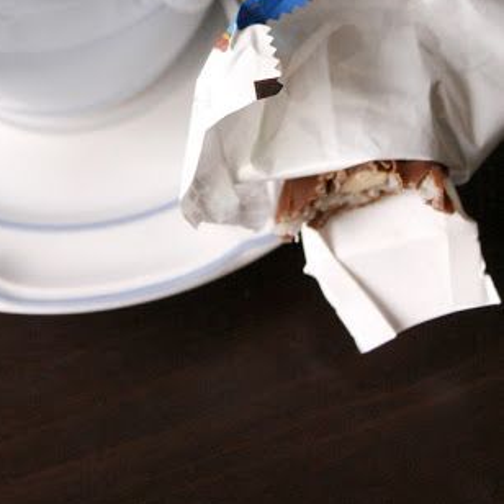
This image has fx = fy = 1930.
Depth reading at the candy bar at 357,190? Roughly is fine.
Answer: Roughly 36 centimetres.
